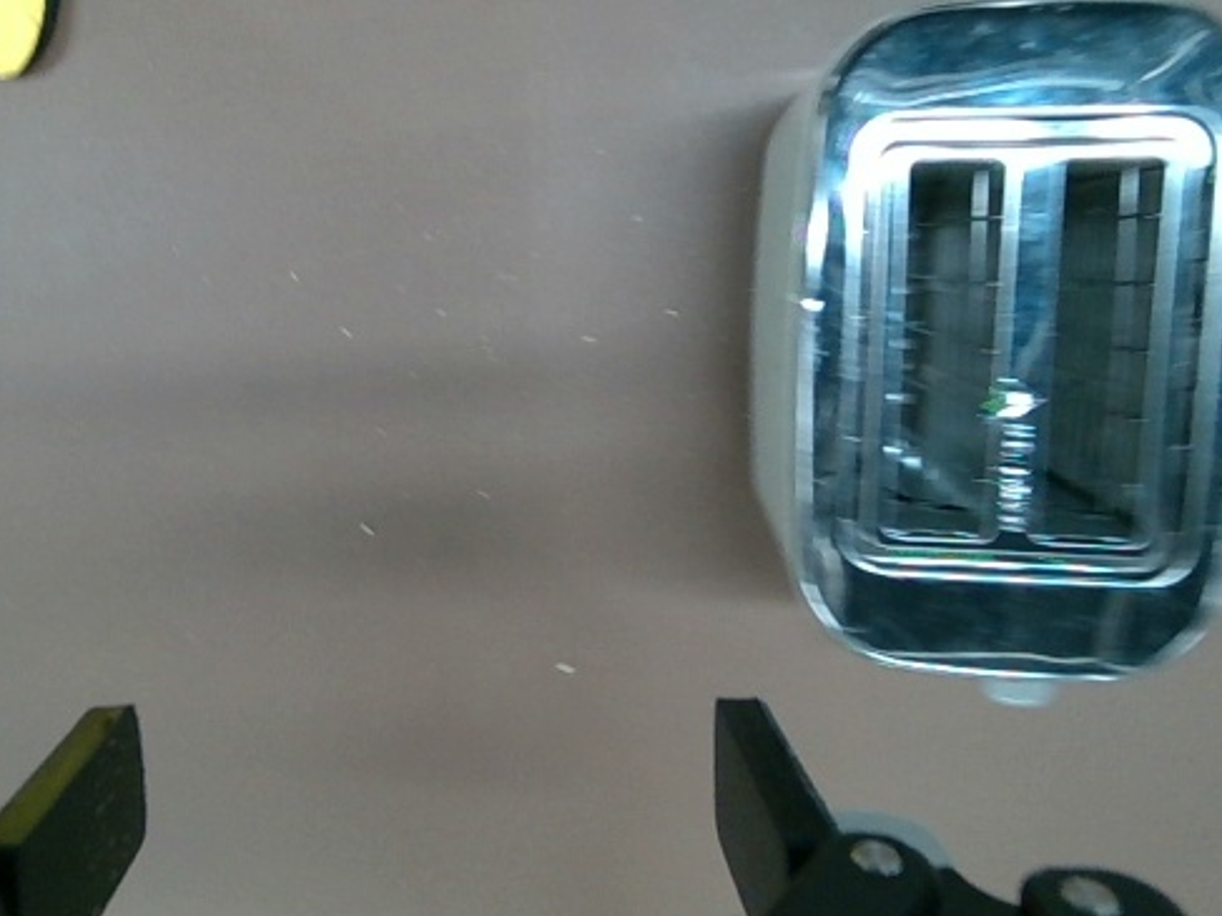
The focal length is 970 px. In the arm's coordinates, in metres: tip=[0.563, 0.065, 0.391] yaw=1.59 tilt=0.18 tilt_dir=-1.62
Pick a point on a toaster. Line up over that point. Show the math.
Toaster: pixel (1014, 440)
Going straight down, the gripper lands at: (595, 398)
Error right in the picture: about 0.164 m
Error up in the picture: about 0.011 m (measured parallel to the ground, though from here the point appears below the landing spot)
Picture right, in the arm's axes = (cos(yaw), sin(yaw)) = (cos(1.59), sin(1.59)) = (-0.019, 1.000)
Picture up, in the arm's axes = (-sin(yaw), cos(yaw)) = (-1.000, -0.019)
Move = error right * picture right + error up * picture up = 0.164 * (-0.019, 1.000) + 0.011 * (-1.000, -0.019) = (-0.014, 0.164) m
New position = tip + move = (0.563, 0.065) + (-0.014, 0.164) = (0.549, 0.229) m
Length of the move = sqrt((-0.014)^2 + 0.164^2) = 0.165 m
Already lined up (within 0.02 m)? 0.165 >= 0.02, so no
